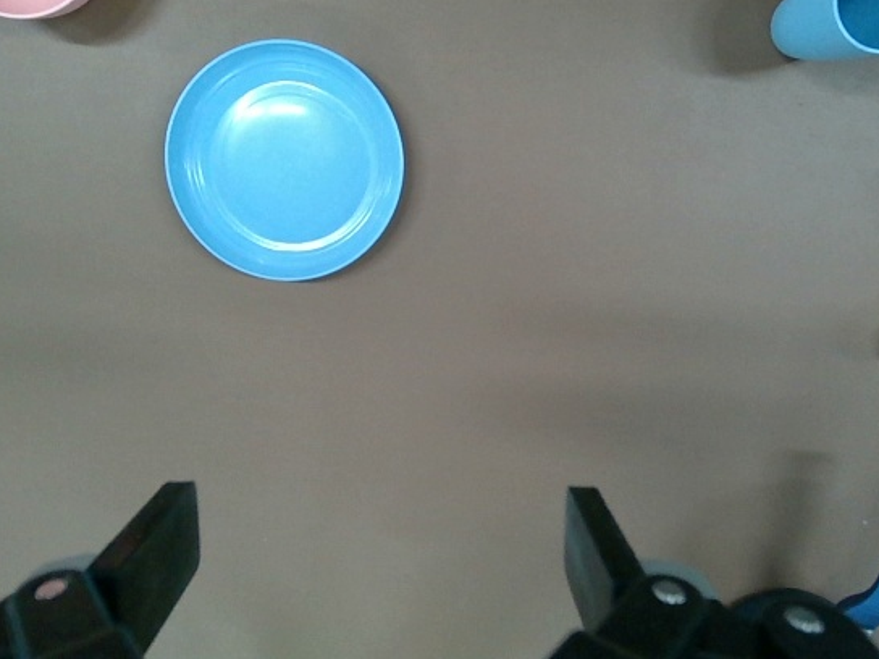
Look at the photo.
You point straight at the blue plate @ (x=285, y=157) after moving eleven centimetres to the left and twelve centimetres up.
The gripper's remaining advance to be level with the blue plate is thirty-nine centimetres.
